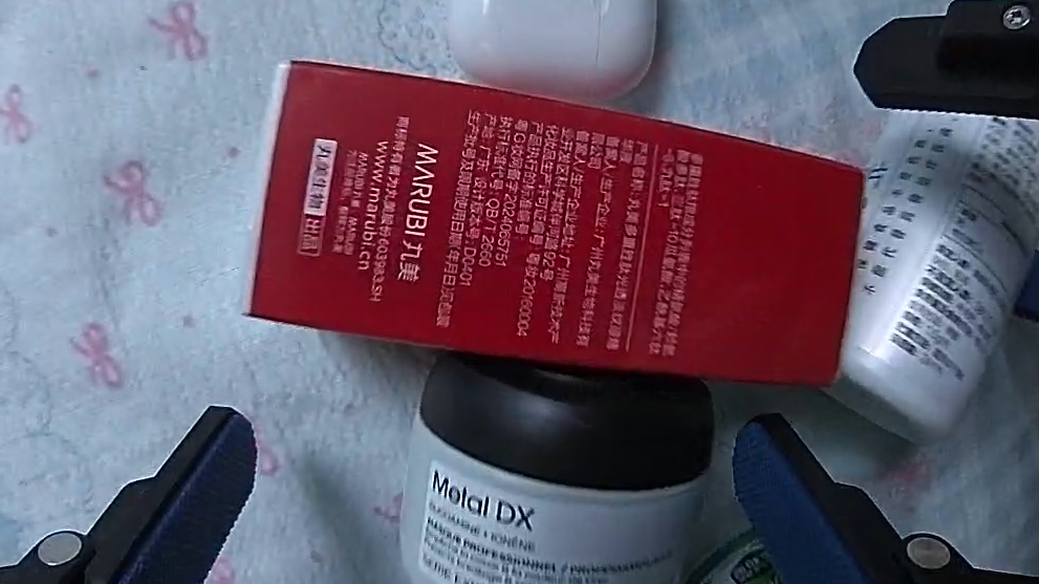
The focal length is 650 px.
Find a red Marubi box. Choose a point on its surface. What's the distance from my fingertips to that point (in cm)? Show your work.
Where the fingertips would meet: at (498, 412), depth: about 13.1 cm
Red Marubi box: at (550, 229), depth: about 9.2 cm
Ahead = object depth - fingertip depth = 9.2 - 13.1 = -3.9 cm
Right of the fingertips: about 0.8 cm
Down from the fingertips: about -3.7 cm
Straight-line distance = sqrt(ahead^2 + right^2 + down^2) = sqrt((-3.9)^2 + 0.8^2 + (-3.7)^2) = 5.4 cm
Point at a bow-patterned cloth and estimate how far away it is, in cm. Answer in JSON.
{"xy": [25, 72], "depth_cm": 11.4}
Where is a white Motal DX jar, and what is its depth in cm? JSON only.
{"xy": [550, 524], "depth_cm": 8.8}
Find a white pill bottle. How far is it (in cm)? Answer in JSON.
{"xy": [948, 272], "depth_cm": 9.9}
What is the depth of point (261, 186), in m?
0.088
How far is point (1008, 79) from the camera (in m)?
0.068
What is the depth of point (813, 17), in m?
0.136
